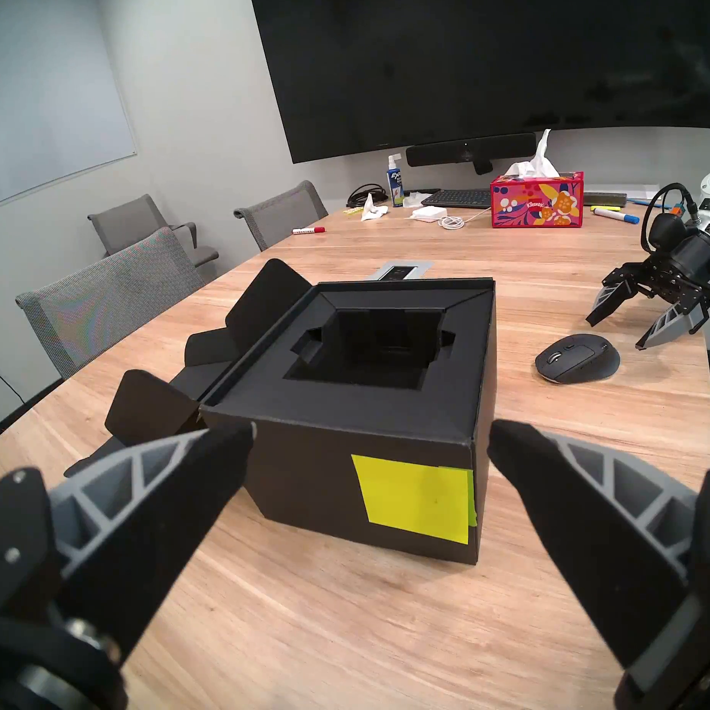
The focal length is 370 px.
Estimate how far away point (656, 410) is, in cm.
37.7
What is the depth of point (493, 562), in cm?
28.5
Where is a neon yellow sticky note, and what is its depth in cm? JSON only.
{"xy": [425, 500], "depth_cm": 24.5}
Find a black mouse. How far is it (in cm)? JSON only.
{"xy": [582, 357], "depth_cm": 42.9}
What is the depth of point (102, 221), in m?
2.075
